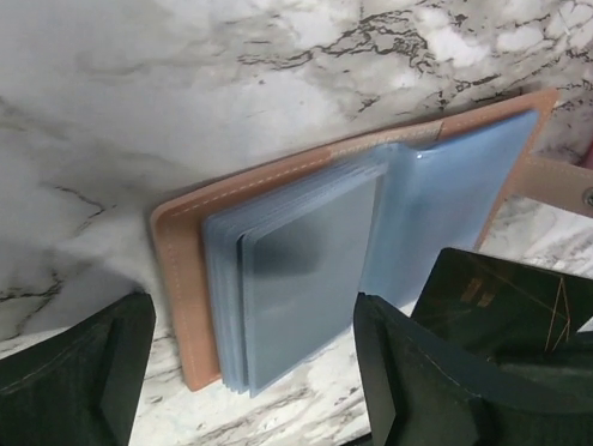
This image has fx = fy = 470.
How much more depth does point (549, 338) have than point (44, 11) (centimetres)? Just the number. 9.0
Say the depth of point (216, 156). Report lengths in centimetres. Just the number. 12.8
At what distance from the camera does point (518, 6) appear (centimetres)? Just the number. 15.5
Has point (425, 94) got more than 22 cm of space between it and the camera? Write 1 for yes and 0 for no. 0
Is the camera more than 26 cm away from point (137, 433)? Write 1 for yes and 0 for no. 0
